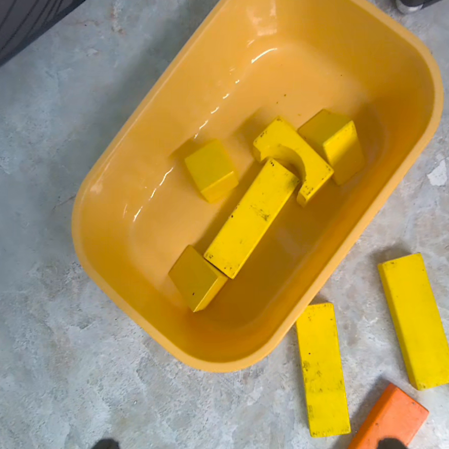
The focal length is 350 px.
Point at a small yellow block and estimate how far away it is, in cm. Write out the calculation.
Pixel: (326, 399)
Opposite edges: (302, 373), (341, 367)
Apparent size = √((341 − 302)² + (373 − 367)²) = 39 px
True size ≈ 2.9 cm
Depth = focal length × true size / apparent size = 350 × 2.9 / 39 = 26.0 cm
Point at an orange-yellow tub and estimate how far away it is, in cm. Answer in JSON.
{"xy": [295, 49], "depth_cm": 28.9}
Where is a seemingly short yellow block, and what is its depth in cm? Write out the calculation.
Pixel: (275, 183)
Opposite edges: (217, 268), (285, 168)
Apparent size = √((285 − 217)² + (268 − 168)²) = 121 px
True size ≈ 8.9 cm
Depth = focal length × true size / apparent size = 350 × 8.9 / 121 = 25.7 cm
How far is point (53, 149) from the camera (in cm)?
30.6
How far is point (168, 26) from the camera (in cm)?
30.7
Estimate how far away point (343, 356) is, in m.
0.27
